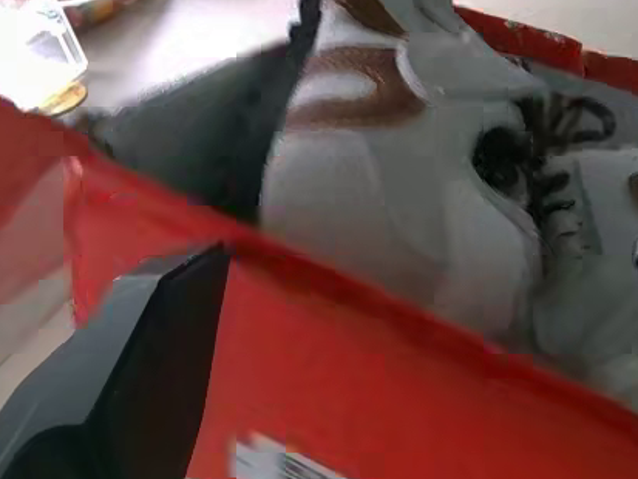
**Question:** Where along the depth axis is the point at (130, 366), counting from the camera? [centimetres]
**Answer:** 6.9 cm

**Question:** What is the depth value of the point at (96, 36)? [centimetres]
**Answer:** 52.6 cm

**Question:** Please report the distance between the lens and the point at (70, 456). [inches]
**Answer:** 2.5 in

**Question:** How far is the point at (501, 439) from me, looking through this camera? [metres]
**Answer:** 0.110 m

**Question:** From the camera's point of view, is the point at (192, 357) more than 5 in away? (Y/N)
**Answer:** N

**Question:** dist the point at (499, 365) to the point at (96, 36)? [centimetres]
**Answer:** 51.6 cm

